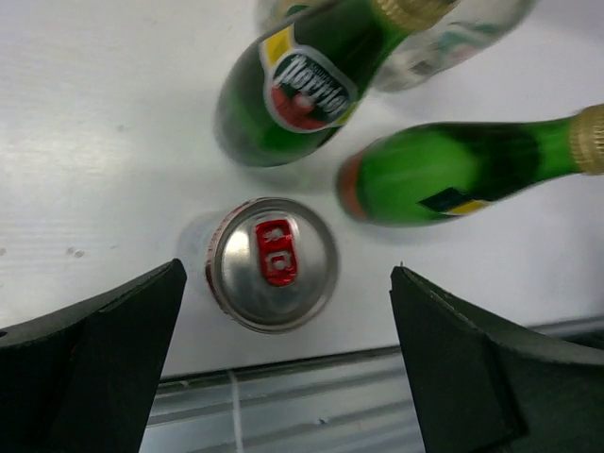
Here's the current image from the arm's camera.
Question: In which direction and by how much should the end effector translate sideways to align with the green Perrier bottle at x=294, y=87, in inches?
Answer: Right 0.1 in.

